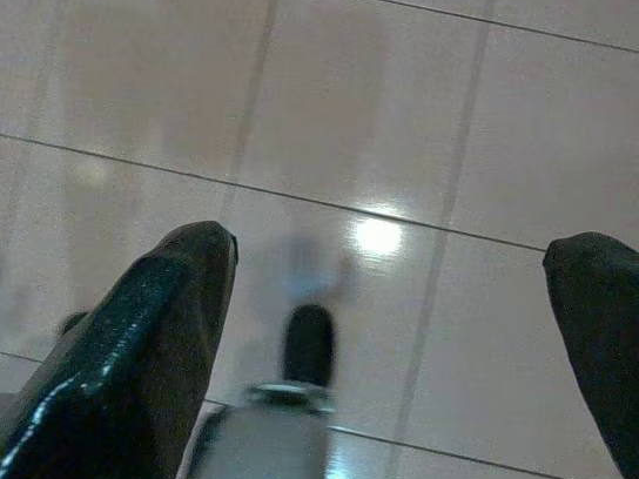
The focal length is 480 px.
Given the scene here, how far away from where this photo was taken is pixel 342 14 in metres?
0.658

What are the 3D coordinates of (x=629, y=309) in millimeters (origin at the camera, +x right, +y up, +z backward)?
(47, -11, -71)

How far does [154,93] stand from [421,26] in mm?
382

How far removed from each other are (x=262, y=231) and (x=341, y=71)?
247 mm

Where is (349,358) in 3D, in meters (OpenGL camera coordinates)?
(0.041, -0.162, -0.657)

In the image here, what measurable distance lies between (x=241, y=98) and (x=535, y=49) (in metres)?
0.417

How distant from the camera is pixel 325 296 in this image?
65.9 centimetres

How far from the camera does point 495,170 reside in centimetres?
64.6

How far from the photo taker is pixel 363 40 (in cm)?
65.6

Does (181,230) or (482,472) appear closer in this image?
(181,230)

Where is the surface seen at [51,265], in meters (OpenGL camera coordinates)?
(-0.362, -0.035, -0.662)

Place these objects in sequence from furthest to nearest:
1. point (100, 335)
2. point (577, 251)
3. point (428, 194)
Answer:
point (428, 194)
point (577, 251)
point (100, 335)

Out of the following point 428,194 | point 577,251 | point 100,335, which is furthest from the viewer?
point 428,194

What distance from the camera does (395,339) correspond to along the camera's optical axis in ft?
2.154

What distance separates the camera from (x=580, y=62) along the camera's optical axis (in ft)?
2.137

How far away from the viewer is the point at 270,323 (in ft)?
2.172

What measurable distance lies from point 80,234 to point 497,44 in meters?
0.633

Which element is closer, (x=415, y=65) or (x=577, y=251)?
(x=577, y=251)

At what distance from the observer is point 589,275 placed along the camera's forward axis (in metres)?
0.082

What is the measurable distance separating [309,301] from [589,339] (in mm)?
582

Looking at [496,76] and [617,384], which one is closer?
[617,384]

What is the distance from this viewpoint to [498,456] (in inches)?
25.50

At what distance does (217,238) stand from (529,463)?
0.701 metres
